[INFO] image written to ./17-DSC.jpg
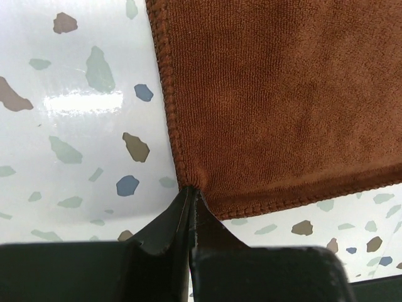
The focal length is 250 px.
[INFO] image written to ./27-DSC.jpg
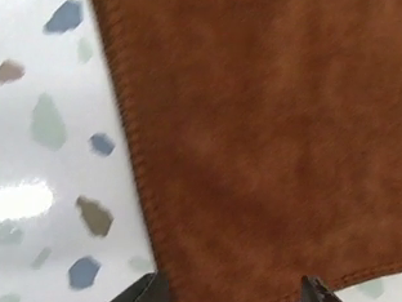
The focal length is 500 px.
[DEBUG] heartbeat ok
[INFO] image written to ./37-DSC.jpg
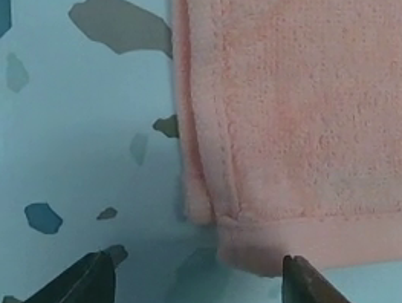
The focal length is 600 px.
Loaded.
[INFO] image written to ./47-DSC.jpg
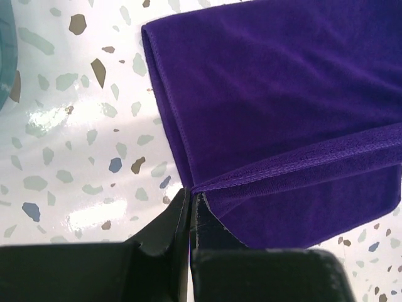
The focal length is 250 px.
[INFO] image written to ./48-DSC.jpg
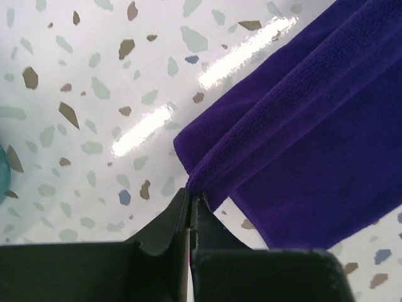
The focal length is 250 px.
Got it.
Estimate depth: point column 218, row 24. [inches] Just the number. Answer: 7.8
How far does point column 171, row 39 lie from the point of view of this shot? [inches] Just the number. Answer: 7.9
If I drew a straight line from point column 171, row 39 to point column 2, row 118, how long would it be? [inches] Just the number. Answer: 6.8
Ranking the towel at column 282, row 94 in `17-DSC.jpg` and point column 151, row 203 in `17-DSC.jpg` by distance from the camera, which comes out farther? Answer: point column 151, row 203 in `17-DSC.jpg`
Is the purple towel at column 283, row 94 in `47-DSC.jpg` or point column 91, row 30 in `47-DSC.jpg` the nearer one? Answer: point column 91, row 30 in `47-DSC.jpg`
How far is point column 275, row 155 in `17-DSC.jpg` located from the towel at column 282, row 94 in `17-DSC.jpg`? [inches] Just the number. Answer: 1.4
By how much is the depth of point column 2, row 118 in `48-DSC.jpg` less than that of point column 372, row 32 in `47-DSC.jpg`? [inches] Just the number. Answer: 2.0
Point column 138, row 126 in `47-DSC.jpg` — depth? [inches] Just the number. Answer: 9.7
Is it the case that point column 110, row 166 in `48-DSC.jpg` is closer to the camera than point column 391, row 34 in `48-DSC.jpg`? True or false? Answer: False
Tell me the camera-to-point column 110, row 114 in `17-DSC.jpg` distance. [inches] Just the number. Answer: 4.9
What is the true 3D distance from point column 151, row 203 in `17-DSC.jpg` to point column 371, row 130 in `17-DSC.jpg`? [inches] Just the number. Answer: 5.6
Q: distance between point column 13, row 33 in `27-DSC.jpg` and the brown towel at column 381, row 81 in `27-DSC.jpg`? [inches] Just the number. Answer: 5.9
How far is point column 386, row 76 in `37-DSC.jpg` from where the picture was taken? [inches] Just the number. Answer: 6.2
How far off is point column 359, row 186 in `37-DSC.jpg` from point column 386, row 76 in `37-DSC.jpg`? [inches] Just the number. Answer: 1.2
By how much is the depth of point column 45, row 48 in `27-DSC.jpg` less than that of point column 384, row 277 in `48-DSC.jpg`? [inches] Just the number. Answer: 1.3
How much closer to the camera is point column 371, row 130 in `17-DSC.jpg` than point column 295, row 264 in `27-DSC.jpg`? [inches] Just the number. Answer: 3.2
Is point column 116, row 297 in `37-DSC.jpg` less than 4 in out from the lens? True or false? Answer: False
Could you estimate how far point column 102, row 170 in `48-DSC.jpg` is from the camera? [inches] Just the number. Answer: 9.0
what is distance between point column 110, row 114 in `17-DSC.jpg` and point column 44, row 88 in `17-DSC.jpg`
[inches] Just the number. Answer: 1.2
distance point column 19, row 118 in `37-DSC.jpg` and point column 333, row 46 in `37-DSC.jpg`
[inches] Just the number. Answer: 3.1
